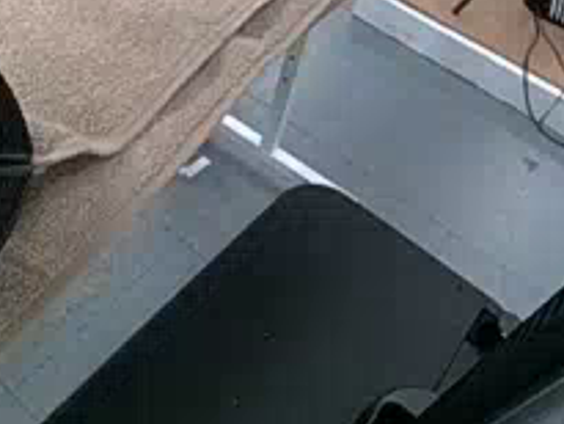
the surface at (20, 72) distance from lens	25.1 cm
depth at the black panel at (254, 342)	70.6 cm
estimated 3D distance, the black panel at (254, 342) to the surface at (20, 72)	50.9 cm
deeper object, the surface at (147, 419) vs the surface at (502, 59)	the surface at (502, 59)
